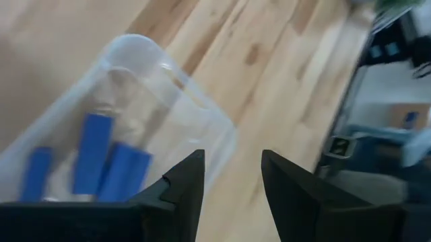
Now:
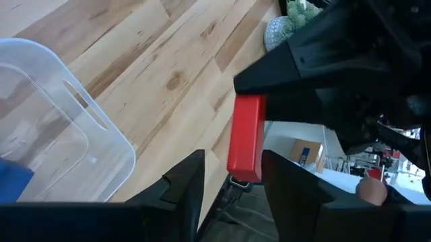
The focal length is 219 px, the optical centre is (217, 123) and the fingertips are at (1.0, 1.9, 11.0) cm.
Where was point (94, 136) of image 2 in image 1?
[194, 118]
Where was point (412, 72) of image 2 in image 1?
out of view
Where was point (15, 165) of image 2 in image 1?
[139, 150]
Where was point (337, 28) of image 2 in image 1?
out of view
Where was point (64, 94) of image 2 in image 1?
[164, 81]
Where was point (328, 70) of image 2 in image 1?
out of view
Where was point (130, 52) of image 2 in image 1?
[208, 34]
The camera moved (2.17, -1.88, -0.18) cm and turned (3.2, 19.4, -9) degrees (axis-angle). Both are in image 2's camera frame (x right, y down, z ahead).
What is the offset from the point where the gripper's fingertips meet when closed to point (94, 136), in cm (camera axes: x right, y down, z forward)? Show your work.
In image 1: (194, 118)
Lens distortion: small, but the parallax is too slight for a reliable depth
Depth: about 26.1 cm
Right of the camera = (x - centre x) * depth / focal length = (94 - 217) * 26.1 / 219 = -14.7 cm
Down from the camera = (y - centre y) * depth / focal length = (136 - 123) * 26.1 / 219 = 1.5 cm
From the fingertips = (right, down, depth) - fingertips = (-14.7, 1.5, 26.1) - (1.0, 1.9, 11.0) = (-15.7, -0.4, 15.1) cm
Between the fingers? no
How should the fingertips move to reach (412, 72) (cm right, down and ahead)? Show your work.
In image 1: out of view, so can't triangulate
Depth: about 10.5 cm
Right of the camera: about 9.5 cm
Down from the camera: about -2.5 cm
From the fingertips = (right, down, depth) - fingertips = (9.5, -2.5, 10.5) - (1.0, 1.9, 11.0) = (8.5, -4.4, -0.5) cm
Between the fingers? no
